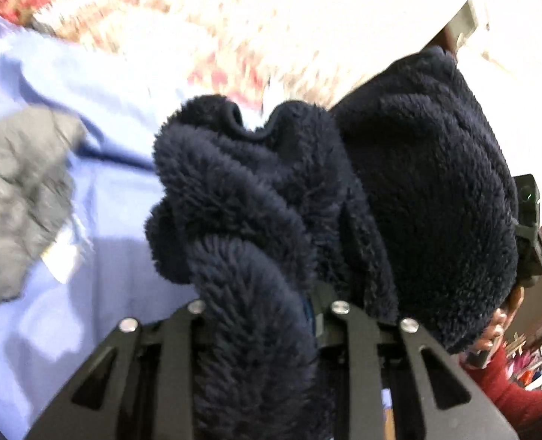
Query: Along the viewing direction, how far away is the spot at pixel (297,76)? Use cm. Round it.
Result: Looks like 117 centimeters.
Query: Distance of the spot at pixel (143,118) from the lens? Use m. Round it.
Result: It's 0.34 meters away.
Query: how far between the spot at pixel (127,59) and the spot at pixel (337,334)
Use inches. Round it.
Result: About 20 inches apart.
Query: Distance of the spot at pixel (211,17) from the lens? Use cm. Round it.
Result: Looks like 71 centimeters.
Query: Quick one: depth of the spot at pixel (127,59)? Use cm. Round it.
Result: Roughly 29 centimeters.
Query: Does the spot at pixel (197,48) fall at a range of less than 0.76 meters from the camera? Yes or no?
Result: Yes.
